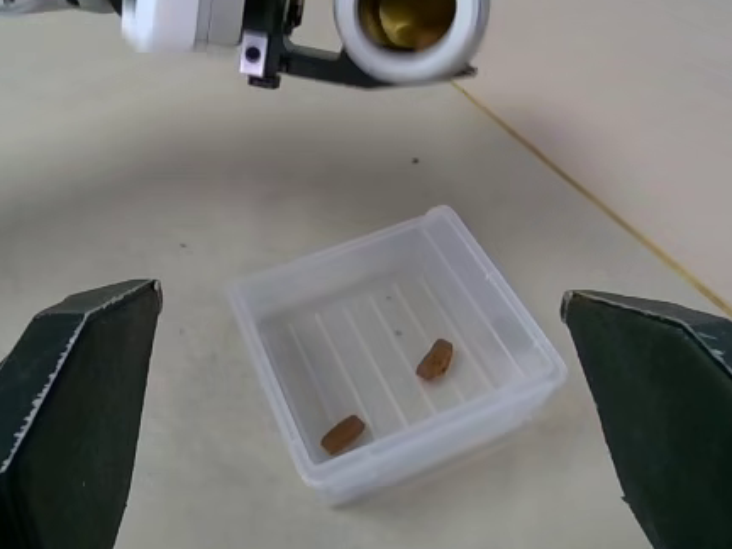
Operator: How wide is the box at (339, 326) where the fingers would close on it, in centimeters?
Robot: 11 cm
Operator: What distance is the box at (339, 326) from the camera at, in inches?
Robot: 12 in
